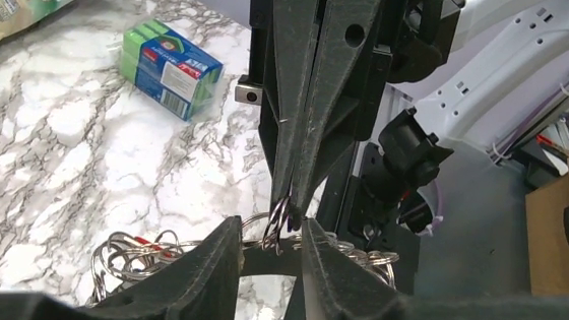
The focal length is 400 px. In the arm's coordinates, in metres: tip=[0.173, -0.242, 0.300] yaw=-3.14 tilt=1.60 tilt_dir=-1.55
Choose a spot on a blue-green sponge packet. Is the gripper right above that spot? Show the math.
Blue-green sponge packet: pixel (166, 66)
Spot straight below the gripper: (261, 239)
Gap right in the picture ≈ -0.082 m
Gap up in the picture ≈ 0.362 m
Picture right, in the arm's axes = (cos(yaw), sin(yaw)) = (cos(-3.14), sin(-3.14)) = (-1.000, -0.002)
Picture up, in the arm's axes = (-sin(yaw), cos(yaw)) = (0.002, -1.000)
Move = gap right · picture right + gap up · picture up = -0.082 · (-1.000, -0.002) + 0.362 · (0.002, -1.000) = (0.083, -0.362) m
Goal = tip + move = (0.173, -0.242) + (0.083, -0.362) = (0.256, -0.604) m
Distance to move = √(0.083² + (-0.362)²) = 0.371 m
Lined up (within 0.02 m)? 0.371 ≥ 0.02, so no
